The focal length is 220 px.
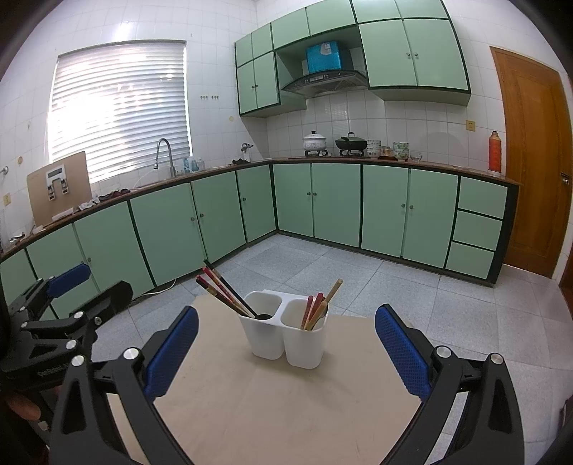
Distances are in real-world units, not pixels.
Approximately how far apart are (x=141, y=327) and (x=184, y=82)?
7.297 feet

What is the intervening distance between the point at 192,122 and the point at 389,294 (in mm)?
2290

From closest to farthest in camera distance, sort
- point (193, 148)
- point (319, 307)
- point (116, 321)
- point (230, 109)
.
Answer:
1. point (319, 307)
2. point (116, 321)
3. point (193, 148)
4. point (230, 109)

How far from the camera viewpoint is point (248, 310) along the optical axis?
1.201ft

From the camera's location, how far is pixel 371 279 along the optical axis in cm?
144.0

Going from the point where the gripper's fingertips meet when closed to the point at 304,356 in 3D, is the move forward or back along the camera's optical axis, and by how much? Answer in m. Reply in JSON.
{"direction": "forward", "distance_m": 0.211}

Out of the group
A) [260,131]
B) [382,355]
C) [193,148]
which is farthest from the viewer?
[260,131]

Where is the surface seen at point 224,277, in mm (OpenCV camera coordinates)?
(-473, 258, 1625)

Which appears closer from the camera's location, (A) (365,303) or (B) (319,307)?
(B) (319,307)

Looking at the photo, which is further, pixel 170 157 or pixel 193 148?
pixel 193 148

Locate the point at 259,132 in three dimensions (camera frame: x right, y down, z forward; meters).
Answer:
(-0.345, -1.399, 2.493)

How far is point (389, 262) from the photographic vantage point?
63.14 inches

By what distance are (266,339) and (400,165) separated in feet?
4.662

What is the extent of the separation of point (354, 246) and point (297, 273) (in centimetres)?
56.8

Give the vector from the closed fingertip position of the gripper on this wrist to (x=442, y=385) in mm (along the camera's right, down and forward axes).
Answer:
(55, 14, -78)

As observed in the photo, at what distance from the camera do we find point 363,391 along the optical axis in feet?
0.971

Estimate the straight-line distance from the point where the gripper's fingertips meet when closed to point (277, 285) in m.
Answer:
1.381

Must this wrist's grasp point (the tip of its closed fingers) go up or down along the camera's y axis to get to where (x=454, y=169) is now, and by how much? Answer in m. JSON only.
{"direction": "up", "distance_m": 0.513}

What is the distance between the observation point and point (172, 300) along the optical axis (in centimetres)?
136.6

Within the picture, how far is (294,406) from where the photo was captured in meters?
0.288

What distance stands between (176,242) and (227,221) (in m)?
0.491

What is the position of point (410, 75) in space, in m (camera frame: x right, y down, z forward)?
(0.862, -1.173, 1.008)

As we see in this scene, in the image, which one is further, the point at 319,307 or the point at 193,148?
the point at 193,148

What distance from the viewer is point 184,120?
5.732 feet

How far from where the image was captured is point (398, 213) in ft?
4.717

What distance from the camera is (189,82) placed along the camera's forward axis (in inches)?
63.86

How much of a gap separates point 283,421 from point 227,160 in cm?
240.9
